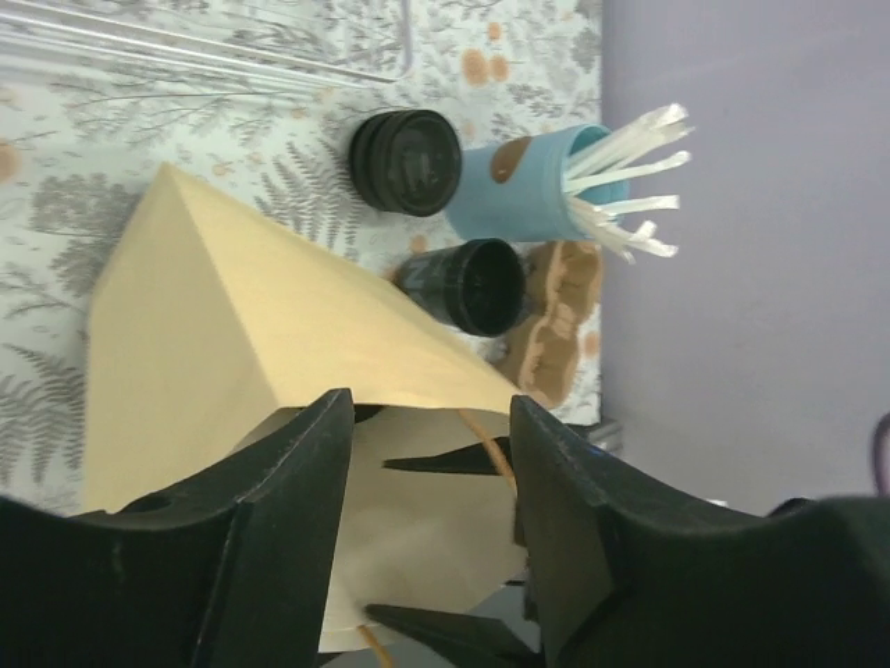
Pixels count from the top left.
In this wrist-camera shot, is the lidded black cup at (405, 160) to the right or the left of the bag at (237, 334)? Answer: right
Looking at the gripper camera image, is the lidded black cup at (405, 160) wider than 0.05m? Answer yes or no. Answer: yes
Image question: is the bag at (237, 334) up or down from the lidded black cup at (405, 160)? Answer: down
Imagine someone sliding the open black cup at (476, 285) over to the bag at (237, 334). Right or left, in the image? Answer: left
